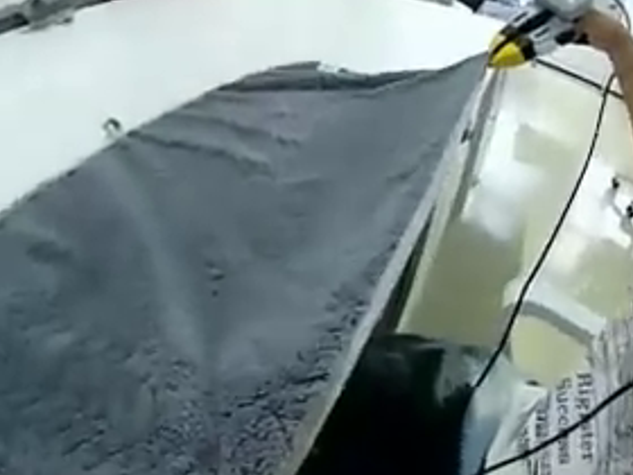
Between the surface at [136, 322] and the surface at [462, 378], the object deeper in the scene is the surface at [462, 378].
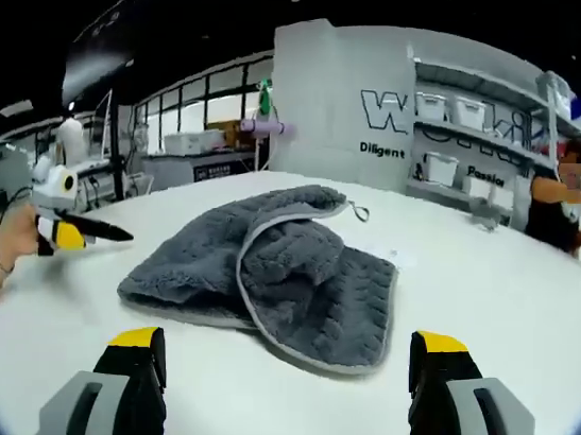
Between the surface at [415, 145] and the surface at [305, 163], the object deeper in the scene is the surface at [305, 163].
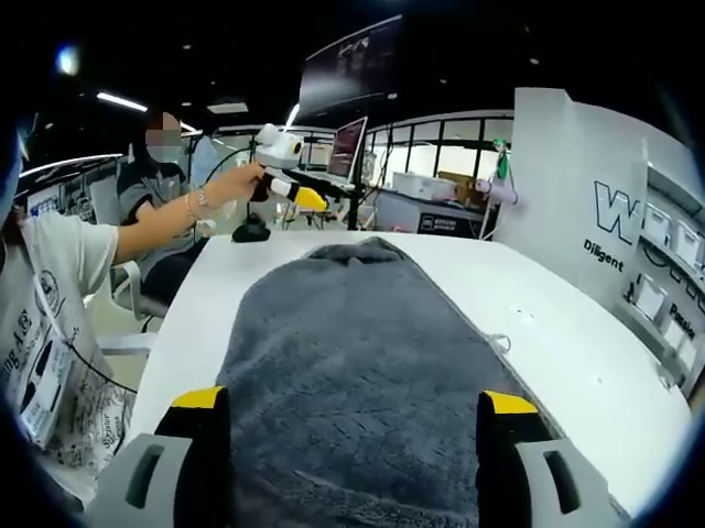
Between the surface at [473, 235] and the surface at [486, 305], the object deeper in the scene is the surface at [473, 235].
